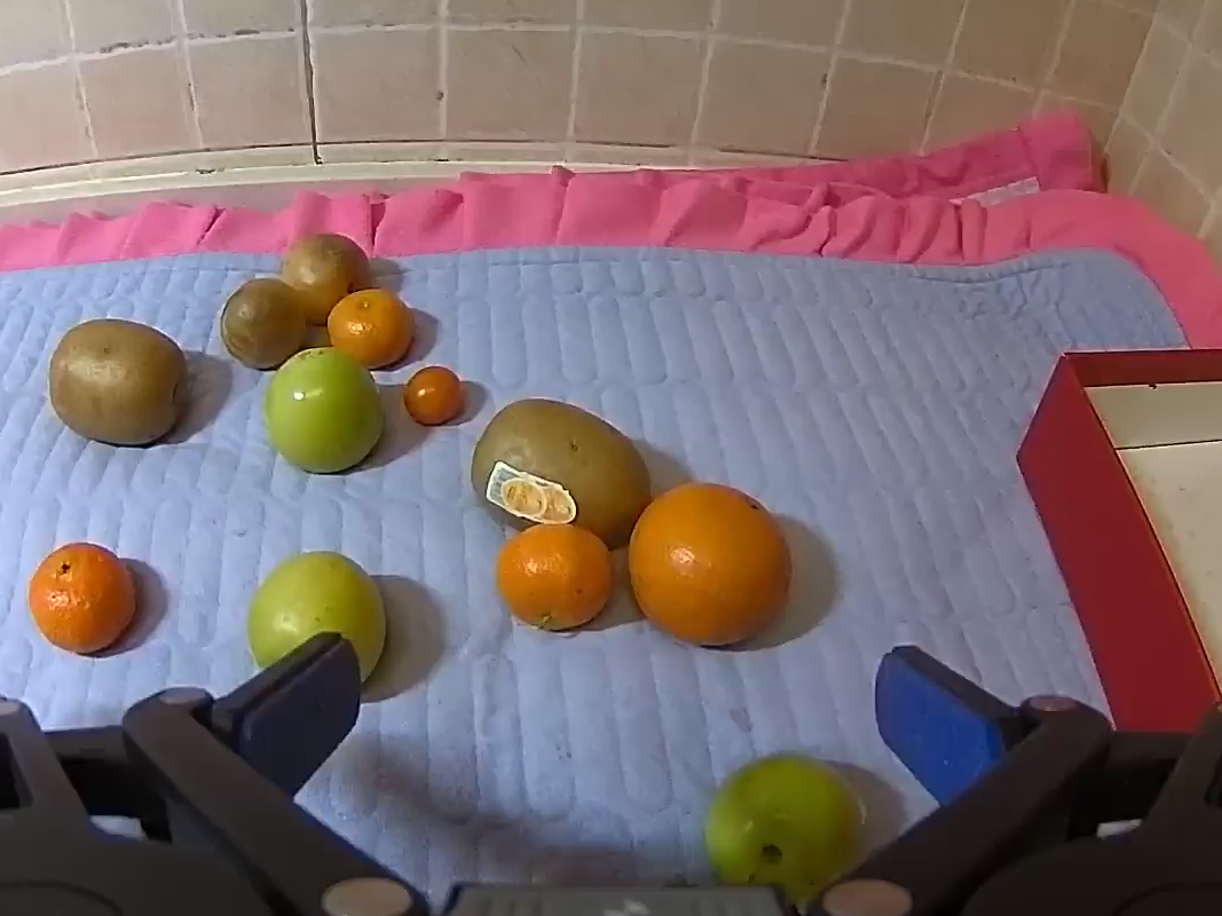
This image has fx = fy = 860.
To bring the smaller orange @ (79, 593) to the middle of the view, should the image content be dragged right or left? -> right
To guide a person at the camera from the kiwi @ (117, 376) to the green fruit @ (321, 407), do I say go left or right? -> right
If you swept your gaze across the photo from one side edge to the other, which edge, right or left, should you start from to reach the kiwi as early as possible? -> left
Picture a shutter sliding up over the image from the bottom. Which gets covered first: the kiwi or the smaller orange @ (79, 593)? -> the smaller orange
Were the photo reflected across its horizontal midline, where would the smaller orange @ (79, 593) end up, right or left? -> left
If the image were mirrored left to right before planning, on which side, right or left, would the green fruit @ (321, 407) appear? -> right
